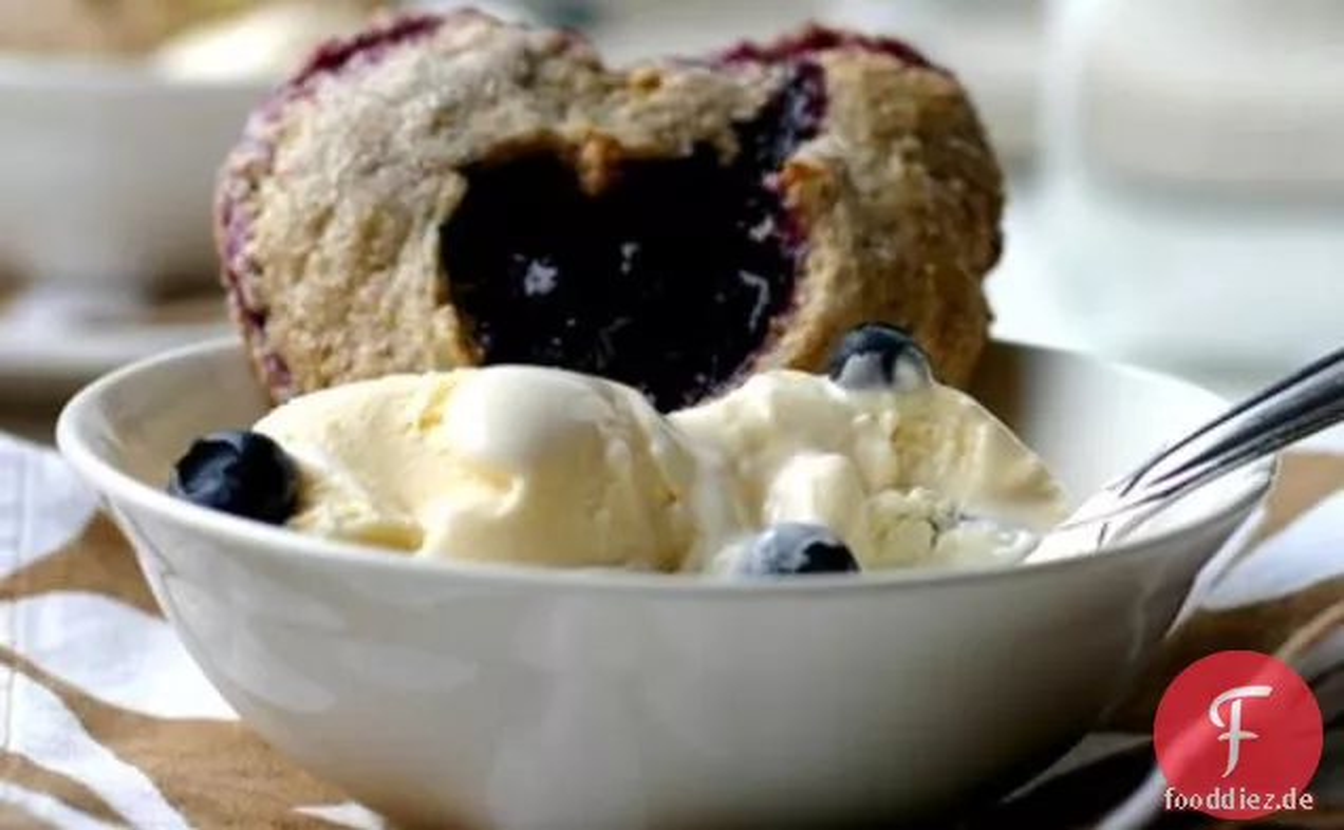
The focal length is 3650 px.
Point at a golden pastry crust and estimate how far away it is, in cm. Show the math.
Position in the image: (548, 89)
Edges: (218, 203), (998, 184)
Apparent size = √((998 - 218)² + (203 - 184)²) = 780 px
Physical size ≈ 10.5 cm
Distance = focal length × physical size / apparent size = 3650 × 10.5 / 780 = 49.1 cm
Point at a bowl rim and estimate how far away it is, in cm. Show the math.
Position in the image: (588, 575)
Edges: (64, 457), (1239, 524)
Apparent size = √((1239 - 64)² + (524 - 457)²) = 1177 px
Physical size ≈ 12.6 cm
Distance = focal length × physical size / apparent size = 3650 × 12.6 / 1177 = 39.1 cm
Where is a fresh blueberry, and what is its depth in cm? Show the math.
Position in the image: (237, 476)
Edges: (174, 467), (296, 488)
Apparent size = √((296 - 174)² + (488 - 467)²) = 124 px
Physical size ≈ 1.4 cm
Distance = focal length × physical size / apparent size = 3650 × 1.4 / 124 = 41.2 cm
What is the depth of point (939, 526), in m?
0.422
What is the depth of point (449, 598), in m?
0.377
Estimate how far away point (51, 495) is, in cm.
50.3
